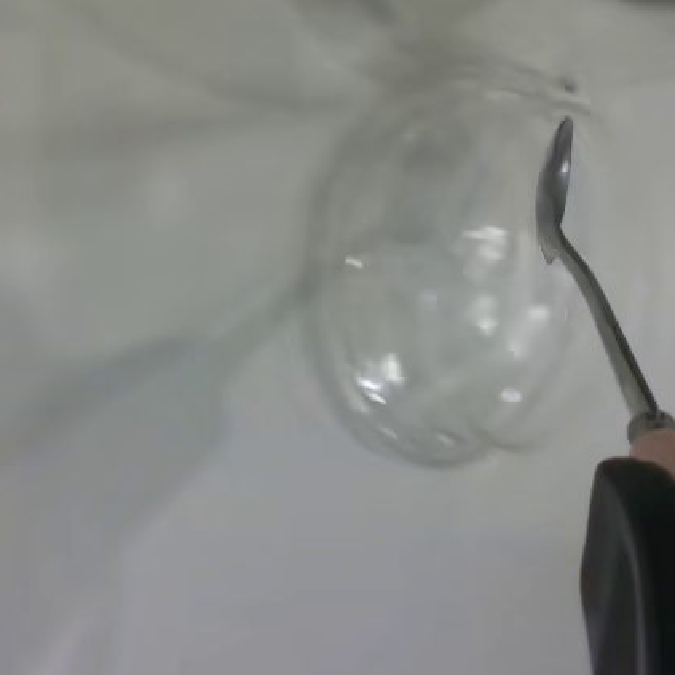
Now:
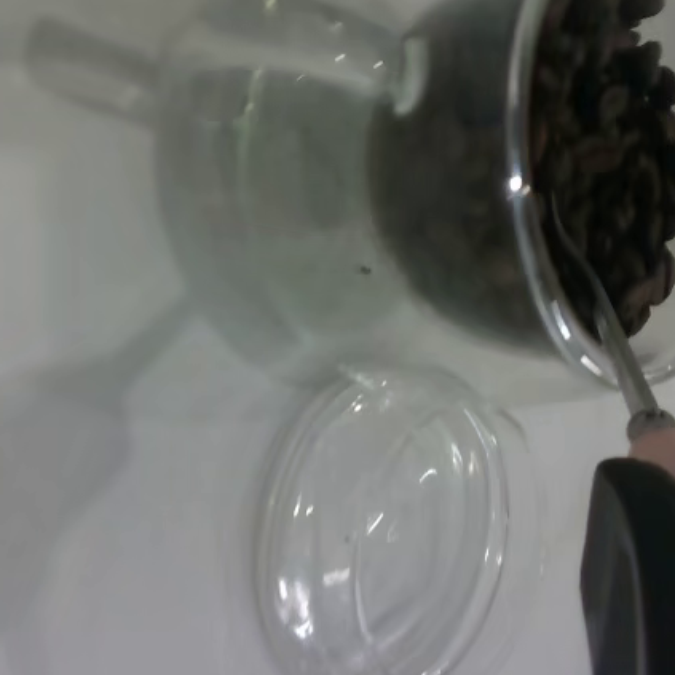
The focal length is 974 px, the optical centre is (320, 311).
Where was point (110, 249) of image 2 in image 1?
out of view
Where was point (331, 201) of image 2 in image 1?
out of view
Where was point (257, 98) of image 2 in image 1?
out of view
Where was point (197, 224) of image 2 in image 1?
out of view
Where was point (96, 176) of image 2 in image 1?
out of view
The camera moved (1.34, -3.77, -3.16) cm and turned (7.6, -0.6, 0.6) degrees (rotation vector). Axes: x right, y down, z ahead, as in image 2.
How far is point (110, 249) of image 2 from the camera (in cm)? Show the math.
In image 1: out of view, so can't triangulate
Depth ≈ 19.6 cm
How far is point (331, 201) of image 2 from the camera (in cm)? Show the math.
In image 1: out of view, so can't triangulate
Depth ≈ 23.6 cm
